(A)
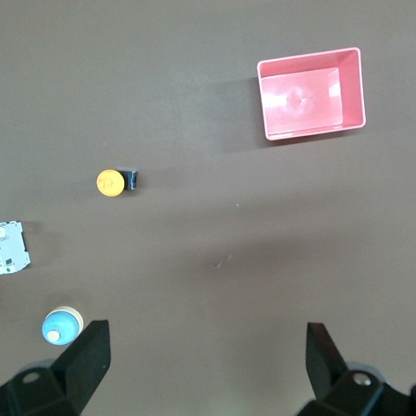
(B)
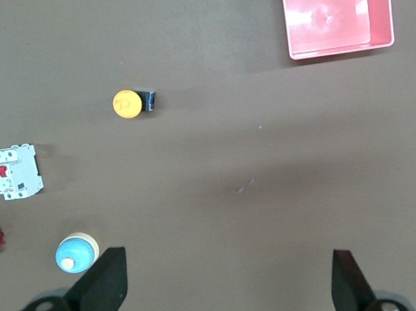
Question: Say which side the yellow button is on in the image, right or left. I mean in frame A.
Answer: left

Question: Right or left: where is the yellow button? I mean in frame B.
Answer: left

